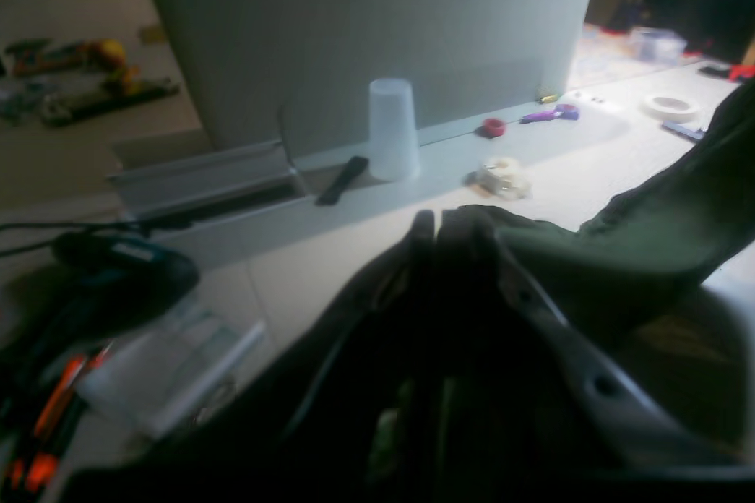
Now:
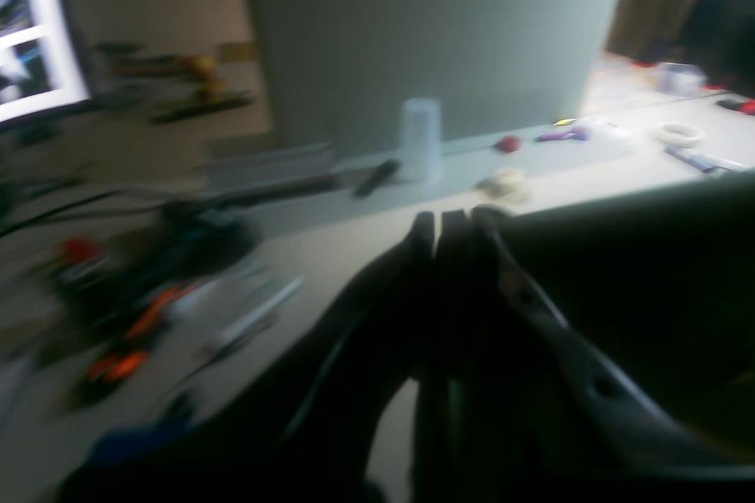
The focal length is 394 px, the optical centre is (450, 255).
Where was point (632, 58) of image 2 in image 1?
[601, 26]
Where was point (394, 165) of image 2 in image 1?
[361, 162]
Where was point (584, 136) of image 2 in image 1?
[572, 114]
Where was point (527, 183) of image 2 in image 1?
[522, 174]
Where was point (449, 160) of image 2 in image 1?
[427, 152]
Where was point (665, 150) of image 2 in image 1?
[661, 126]
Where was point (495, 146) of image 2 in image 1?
[476, 131]
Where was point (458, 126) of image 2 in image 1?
[432, 109]
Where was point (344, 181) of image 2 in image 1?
[302, 186]
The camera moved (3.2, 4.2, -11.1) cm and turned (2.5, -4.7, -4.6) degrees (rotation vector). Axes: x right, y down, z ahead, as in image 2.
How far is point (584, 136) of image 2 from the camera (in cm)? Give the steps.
Match in image 1: (572, 114)
Lens distortion: small
Without the rotation = (572, 114) rotated by (-2.5, 4.7, 4.6) degrees = (617, 141)
Parallax in x = 617 - 584 = 33 px
Pixels from centre = 617 - 450 = 167 px
Depth = (focal length · move right - pixels from centre · move ahead) / parallax = (394 · 3.2 - 167 · (-11.1)) / 33 = (1260.8 - (-1853.7)) / 33 = 3114.5 / 33 = 94.4 cm
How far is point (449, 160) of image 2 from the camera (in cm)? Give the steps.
Match in image 1: (427, 152)
Lens distortion: small
Without the rotation = (427, 152) rotated by (-2.5, 4.7, 4.6) degrees = (467, 170)
Parallax in x = 467 - 449 = 18 px
Pixels from centre = 467 - 450 = 17 px
Depth = (focal length · move right - pixels from centre · move ahead) / parallax = (394 · 3.2 - 17 · (-11.1)) / 18 = (1260.8 - (-188.7)) / 18 = 1449.5 / 18 = 80.5 cm
